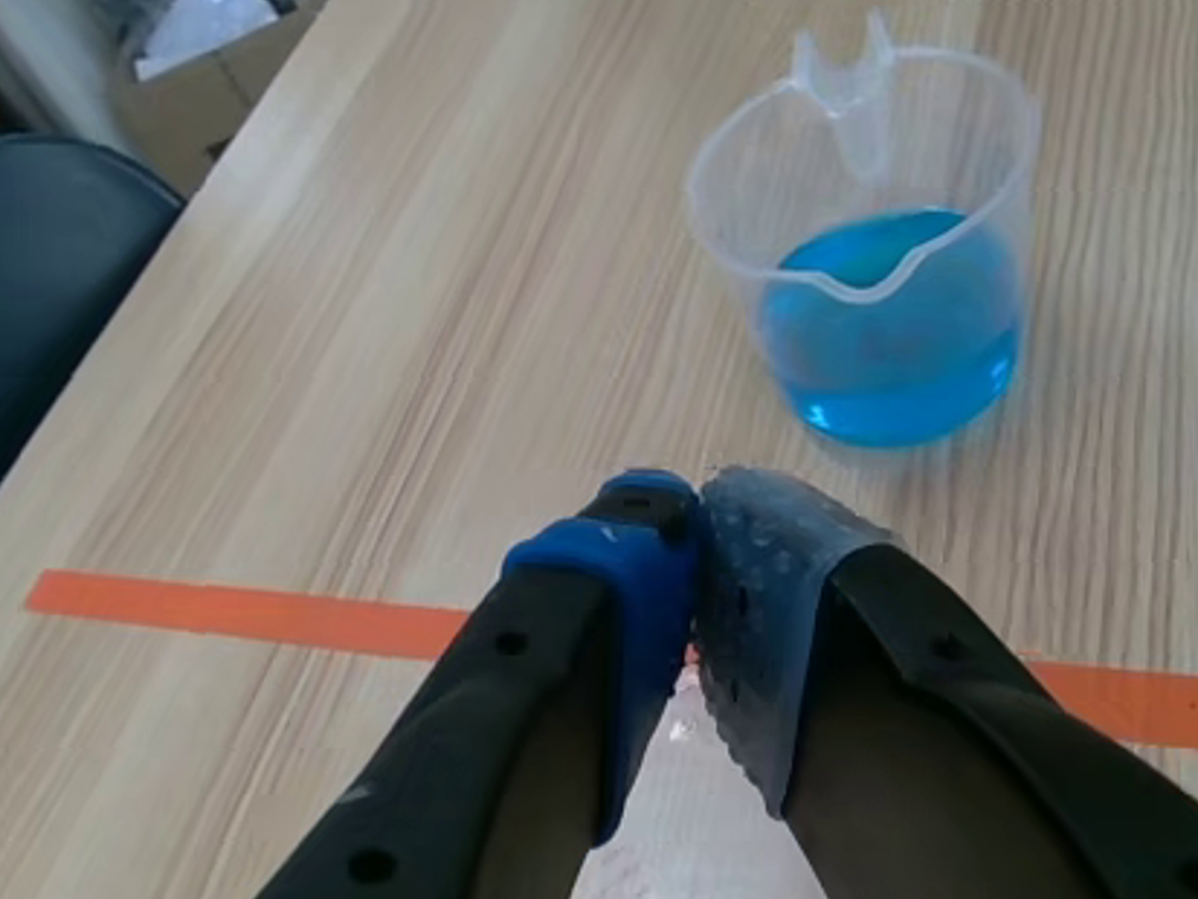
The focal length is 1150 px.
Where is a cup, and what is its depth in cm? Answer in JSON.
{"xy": [857, 195], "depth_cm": 35.3}
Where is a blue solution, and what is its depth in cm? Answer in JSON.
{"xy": [883, 372], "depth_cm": 31.2}
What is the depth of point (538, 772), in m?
0.08
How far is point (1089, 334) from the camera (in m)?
0.35
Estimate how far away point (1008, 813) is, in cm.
7.2
